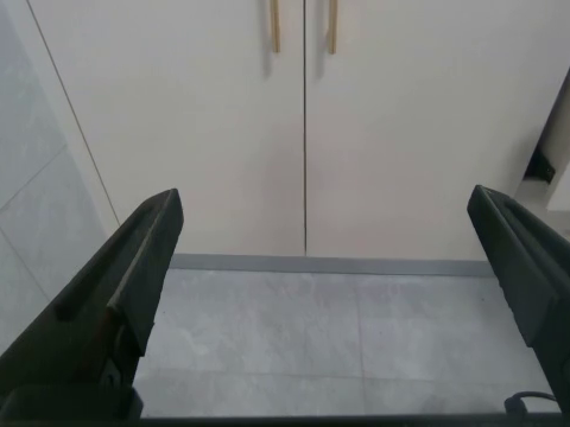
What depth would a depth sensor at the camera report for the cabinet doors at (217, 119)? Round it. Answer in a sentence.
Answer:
Judging by eye, the cabinet doors at (217, 119) are 67 cm from the camera.
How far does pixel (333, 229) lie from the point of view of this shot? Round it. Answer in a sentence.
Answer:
Pixel (333, 229) has a depth from the camera of 82 cm.
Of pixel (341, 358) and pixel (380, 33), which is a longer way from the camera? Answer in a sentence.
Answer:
Out of pixel (341, 358) and pixel (380, 33), the one further from the camera is pixel (341, 358).
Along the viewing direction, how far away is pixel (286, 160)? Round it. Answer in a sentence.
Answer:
The camera sees pixel (286, 160) at a depth of 72 cm.
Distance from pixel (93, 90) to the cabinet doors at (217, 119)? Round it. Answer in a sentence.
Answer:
The actual distance between the cabinet doors at (217, 119) and pixel (93, 90) is close to 21 cm.
